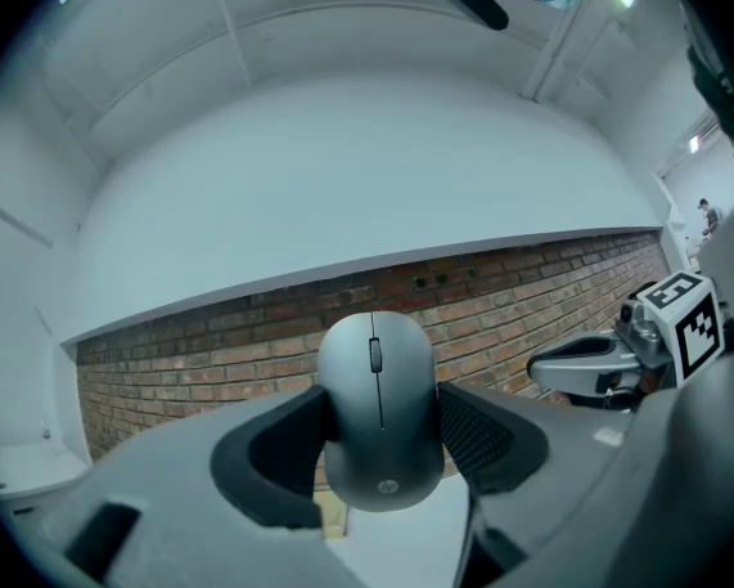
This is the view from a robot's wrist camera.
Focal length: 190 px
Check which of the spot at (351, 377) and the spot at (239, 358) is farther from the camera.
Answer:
The spot at (239, 358).
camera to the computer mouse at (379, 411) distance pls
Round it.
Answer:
0.08 meters.
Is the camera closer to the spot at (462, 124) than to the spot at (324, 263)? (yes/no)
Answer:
No.
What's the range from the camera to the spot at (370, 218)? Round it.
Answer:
0.52 meters.
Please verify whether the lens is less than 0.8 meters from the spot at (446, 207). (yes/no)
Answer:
Yes.
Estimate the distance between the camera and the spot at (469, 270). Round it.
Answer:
0.62 meters.
